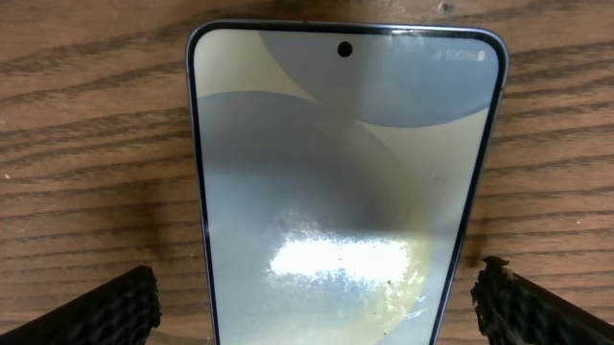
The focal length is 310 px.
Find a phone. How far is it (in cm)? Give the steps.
Pixel: (343, 109)
Opposite edges: (199, 182), (476, 182)
Apparent size = 476 − 199 = 277 px
Real size ≈ 7.4 cm
Distance = focal length × real size ÷ apparent size = 310 × 7.4 ÷ 277 = 8.3 cm
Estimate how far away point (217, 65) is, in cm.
7.3
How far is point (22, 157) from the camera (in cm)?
9.3
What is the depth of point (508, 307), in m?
0.08
